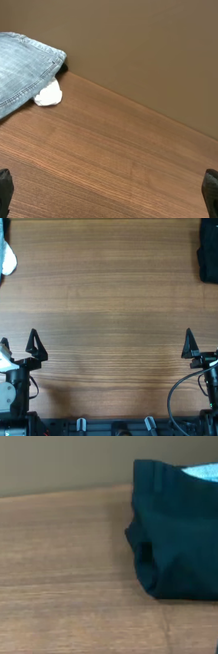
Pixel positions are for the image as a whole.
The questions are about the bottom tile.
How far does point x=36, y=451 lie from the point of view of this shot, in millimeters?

584 millimeters.

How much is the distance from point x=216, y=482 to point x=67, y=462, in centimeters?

20.9 centimeters.

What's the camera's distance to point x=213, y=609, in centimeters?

38.6 centimeters.

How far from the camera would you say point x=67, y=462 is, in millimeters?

601 millimeters.

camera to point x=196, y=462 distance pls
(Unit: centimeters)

62.9 centimeters.

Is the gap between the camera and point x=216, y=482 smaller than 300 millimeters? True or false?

False.

